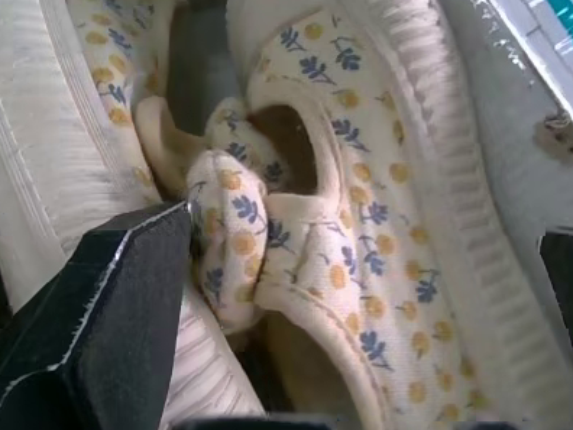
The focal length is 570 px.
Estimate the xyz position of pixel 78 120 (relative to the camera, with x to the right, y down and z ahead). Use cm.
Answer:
(-4.3, -2.0, 12.2)

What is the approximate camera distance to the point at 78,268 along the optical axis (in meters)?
0.073

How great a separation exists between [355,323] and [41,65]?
0.282 ft

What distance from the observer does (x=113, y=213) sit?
4.38 inches

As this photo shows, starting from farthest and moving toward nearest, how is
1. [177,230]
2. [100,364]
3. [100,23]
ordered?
1. [100,23]
2. [177,230]
3. [100,364]

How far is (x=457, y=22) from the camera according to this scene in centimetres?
13.0

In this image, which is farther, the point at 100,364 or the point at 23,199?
the point at 23,199

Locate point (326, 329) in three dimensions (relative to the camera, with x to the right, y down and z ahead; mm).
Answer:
(8, 22, 110)

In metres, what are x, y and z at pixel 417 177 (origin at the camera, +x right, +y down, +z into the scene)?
(0.029, -0.008, 0.125)

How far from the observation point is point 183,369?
9.6cm

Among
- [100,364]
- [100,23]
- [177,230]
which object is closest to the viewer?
[100,364]

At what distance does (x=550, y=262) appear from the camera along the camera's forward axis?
9.4 cm

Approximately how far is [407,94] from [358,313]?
49 millimetres

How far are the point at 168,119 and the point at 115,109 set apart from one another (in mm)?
14

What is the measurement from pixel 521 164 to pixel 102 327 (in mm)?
96

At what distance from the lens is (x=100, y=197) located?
0.112 meters

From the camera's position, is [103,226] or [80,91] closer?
[103,226]

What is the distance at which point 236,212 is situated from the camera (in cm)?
11.3

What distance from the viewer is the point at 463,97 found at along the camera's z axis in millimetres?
127

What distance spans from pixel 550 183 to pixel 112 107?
97 millimetres

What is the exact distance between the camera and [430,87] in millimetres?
124
